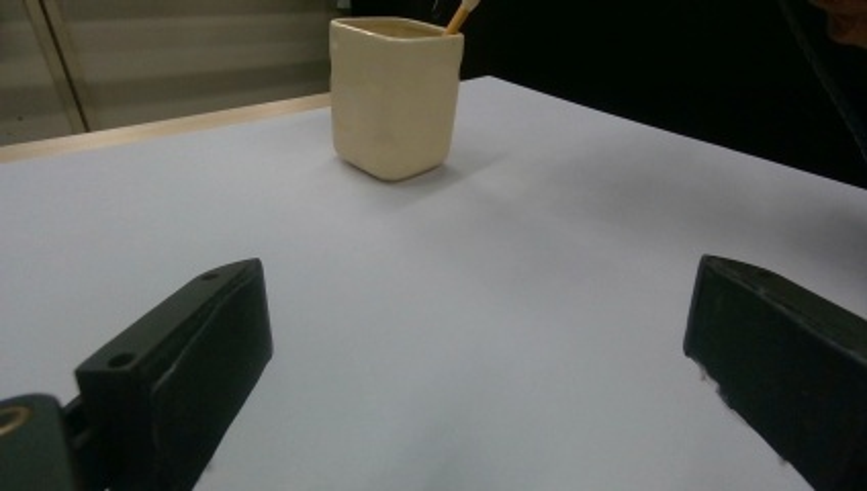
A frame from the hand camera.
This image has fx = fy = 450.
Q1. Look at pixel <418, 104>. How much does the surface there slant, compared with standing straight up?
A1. About 2°

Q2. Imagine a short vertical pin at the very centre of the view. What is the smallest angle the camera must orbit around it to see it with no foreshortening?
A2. About 34°

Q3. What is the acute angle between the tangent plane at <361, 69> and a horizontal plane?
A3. About 87°

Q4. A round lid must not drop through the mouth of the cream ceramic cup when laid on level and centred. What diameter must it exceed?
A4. About 8.3 cm

